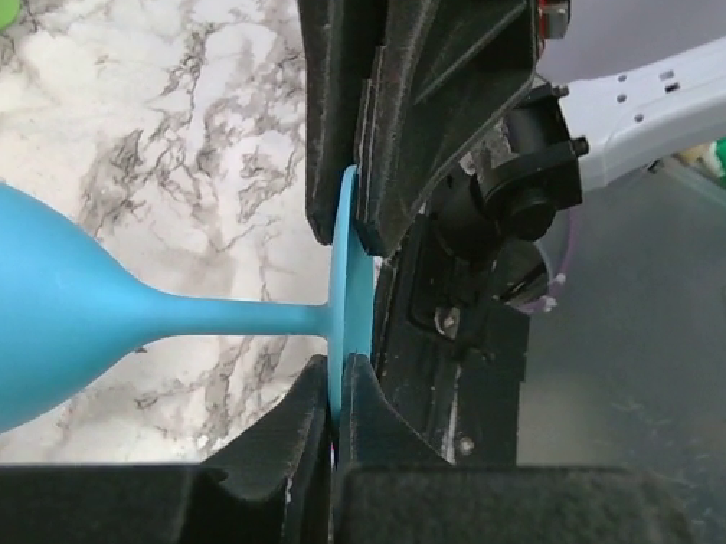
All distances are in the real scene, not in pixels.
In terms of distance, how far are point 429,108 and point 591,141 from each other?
25.8 cm

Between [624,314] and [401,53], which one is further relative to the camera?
[624,314]

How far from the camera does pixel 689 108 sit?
0.350m

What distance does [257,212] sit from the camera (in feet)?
1.415

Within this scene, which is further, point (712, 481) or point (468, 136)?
point (712, 481)

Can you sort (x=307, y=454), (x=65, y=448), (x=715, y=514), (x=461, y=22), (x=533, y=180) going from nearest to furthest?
(x=307, y=454)
(x=461, y=22)
(x=65, y=448)
(x=533, y=180)
(x=715, y=514)

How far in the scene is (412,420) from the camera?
40.5 cm

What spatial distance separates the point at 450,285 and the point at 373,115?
347mm

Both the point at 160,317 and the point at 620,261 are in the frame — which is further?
the point at 620,261

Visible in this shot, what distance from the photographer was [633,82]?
0.370 meters

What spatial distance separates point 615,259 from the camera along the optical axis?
594 millimetres

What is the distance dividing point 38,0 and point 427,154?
1.395 feet

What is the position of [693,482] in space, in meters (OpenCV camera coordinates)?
(0.298, 0.190, 0.494)

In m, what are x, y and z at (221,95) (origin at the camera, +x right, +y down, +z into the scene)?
(-0.116, -0.144, 0.469)

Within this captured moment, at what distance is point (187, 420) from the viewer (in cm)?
33.9

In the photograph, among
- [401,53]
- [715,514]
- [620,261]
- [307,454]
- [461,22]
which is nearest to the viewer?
[307,454]

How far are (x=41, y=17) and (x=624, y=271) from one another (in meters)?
0.575

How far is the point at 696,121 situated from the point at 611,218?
0.280 metres

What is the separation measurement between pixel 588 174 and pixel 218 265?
260mm

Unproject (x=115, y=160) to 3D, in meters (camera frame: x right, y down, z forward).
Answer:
(-0.174, -0.078, 0.400)

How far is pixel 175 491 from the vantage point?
3.2 cm

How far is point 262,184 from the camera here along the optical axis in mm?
445

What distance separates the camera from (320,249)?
17.31 inches
